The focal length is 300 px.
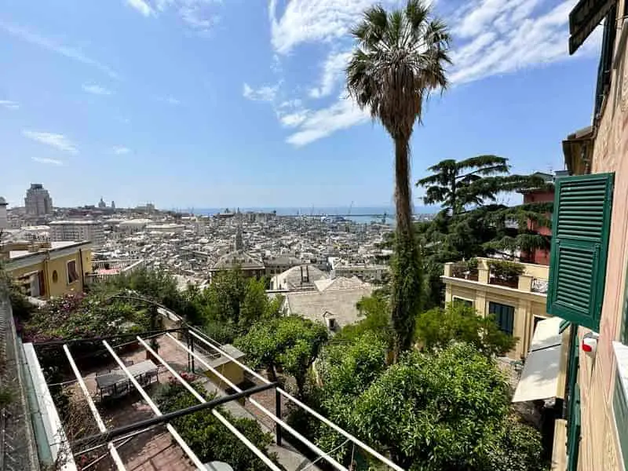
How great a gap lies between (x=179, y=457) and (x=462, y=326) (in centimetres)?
683

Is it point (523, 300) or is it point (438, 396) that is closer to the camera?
point (438, 396)

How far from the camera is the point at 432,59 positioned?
6.10m

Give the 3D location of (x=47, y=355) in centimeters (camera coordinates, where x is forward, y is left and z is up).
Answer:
(655, 579, -262)

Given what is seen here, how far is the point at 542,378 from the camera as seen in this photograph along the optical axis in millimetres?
5785

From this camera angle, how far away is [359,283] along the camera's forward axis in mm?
25516

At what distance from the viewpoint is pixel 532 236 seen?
13.0 metres

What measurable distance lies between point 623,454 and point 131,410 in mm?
7136

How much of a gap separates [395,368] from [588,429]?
2.41 metres

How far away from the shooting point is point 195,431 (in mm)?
4645

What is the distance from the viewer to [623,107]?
1804 millimetres

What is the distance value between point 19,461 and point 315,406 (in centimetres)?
511

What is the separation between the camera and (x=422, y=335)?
7883 mm

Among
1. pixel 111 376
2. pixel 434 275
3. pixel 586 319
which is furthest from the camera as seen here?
pixel 434 275

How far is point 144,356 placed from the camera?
306 inches

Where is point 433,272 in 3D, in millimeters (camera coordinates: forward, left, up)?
(13945, -5537, -1688)

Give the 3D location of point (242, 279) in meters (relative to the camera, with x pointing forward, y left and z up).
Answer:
(14.96, 3.56, -2.16)

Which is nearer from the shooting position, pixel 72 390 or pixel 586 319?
pixel 586 319

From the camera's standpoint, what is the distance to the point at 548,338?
7105mm

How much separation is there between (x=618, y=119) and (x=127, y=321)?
10.3 m

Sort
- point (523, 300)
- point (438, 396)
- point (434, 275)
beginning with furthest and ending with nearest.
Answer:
point (434, 275) → point (523, 300) → point (438, 396)

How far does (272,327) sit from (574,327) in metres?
5.90

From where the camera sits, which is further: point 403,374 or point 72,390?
point 72,390
